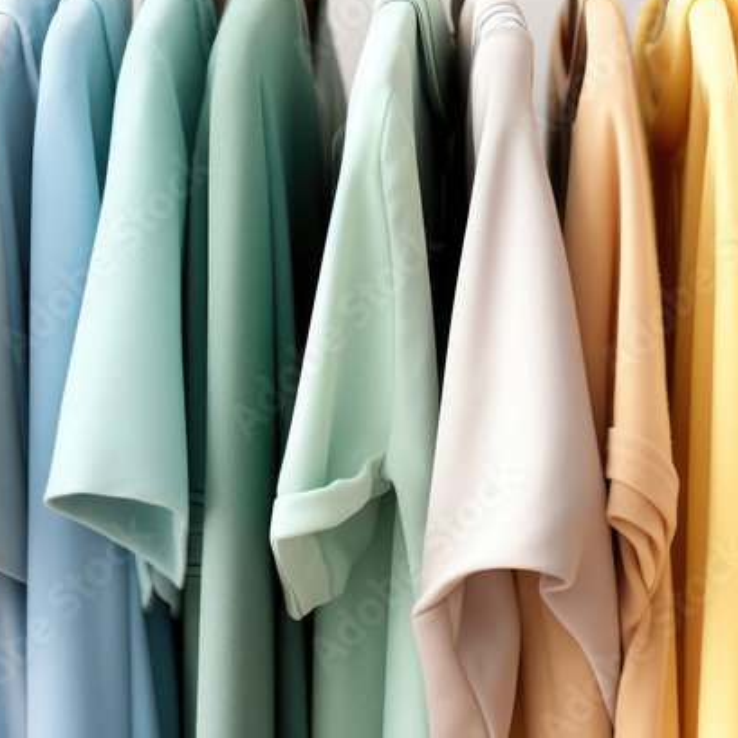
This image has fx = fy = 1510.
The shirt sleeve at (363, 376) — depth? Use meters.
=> 0.654 meters
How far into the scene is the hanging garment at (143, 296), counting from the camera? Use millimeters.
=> 652 millimeters
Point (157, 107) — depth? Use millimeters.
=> 676 millimeters
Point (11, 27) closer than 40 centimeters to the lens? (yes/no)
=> no
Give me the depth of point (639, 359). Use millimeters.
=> 650 millimeters
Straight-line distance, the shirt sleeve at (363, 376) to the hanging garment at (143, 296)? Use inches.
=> 4.0 inches
